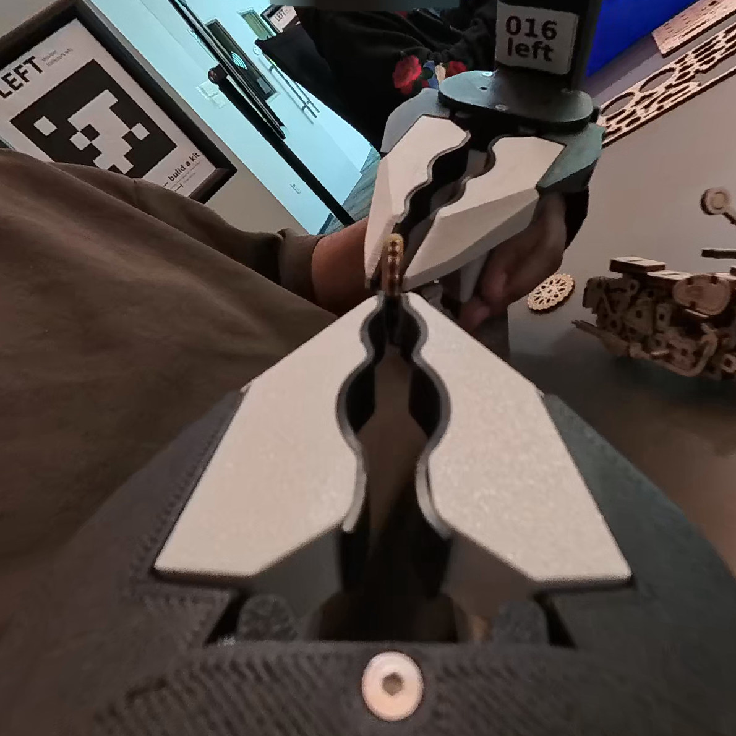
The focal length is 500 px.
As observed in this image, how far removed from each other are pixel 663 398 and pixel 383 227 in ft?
0.511

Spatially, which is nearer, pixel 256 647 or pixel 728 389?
pixel 256 647

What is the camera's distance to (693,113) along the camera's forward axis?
357 mm

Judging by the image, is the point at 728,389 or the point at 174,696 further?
the point at 728,389

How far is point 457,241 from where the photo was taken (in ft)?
0.535

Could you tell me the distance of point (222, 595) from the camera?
0.065m

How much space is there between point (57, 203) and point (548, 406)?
39.6 centimetres

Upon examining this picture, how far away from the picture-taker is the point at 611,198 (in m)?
0.360

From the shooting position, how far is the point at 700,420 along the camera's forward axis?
0.205 metres

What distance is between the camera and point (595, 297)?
25.7cm

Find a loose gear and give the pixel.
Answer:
[550,291]

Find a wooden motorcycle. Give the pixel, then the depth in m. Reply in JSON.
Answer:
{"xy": [727, 320], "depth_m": 0.191}

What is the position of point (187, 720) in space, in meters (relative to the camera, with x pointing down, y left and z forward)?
(0.033, 0.017, 0.050)

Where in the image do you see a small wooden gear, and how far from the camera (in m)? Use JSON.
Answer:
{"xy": [393, 272], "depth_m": 0.154}

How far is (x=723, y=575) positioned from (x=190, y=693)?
64 millimetres

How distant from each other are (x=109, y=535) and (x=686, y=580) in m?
0.077

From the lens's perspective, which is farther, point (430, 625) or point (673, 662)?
point (430, 625)

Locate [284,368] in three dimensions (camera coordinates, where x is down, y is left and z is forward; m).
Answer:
(-0.001, 0.016, 0.103)

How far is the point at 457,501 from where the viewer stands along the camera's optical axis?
0.074 m

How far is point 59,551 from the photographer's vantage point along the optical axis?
22.9 centimetres
